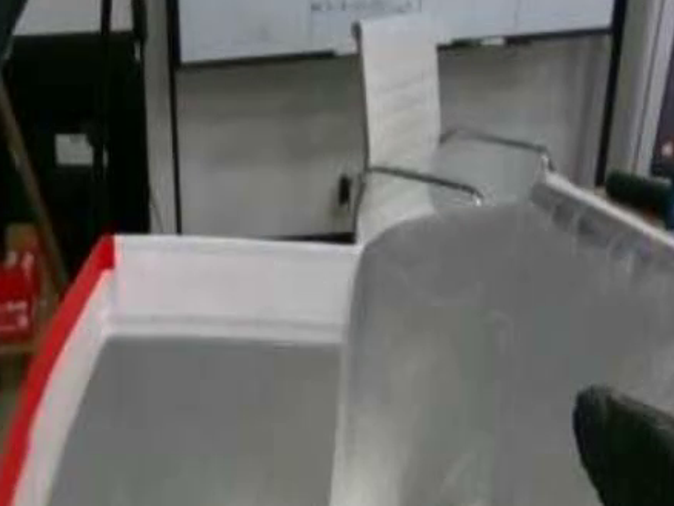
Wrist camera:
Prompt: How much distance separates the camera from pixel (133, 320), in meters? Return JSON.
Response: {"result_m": 0.289}

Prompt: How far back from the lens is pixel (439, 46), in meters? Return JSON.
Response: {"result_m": 2.618}

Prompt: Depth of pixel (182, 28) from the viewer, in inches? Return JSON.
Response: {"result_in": 92.5}

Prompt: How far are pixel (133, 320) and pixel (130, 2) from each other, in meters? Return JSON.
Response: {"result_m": 2.388}

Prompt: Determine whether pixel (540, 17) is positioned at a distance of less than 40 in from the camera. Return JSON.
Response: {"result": false}

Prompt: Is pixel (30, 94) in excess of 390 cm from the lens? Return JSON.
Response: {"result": false}

